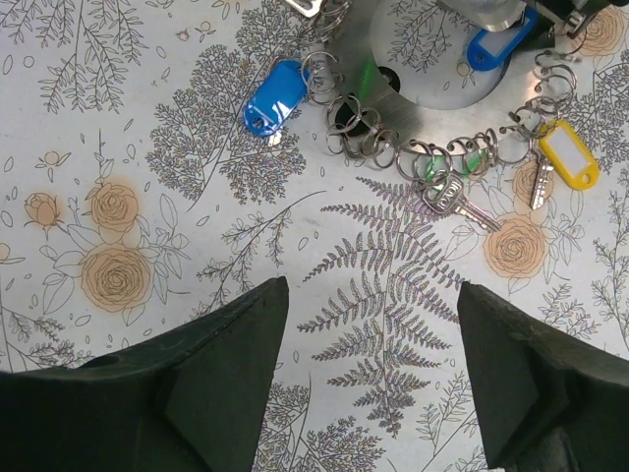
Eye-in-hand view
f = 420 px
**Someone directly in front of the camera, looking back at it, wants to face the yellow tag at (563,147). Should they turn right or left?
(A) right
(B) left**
(B)

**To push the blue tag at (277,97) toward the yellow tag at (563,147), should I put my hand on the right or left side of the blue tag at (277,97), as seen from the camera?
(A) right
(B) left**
(B)

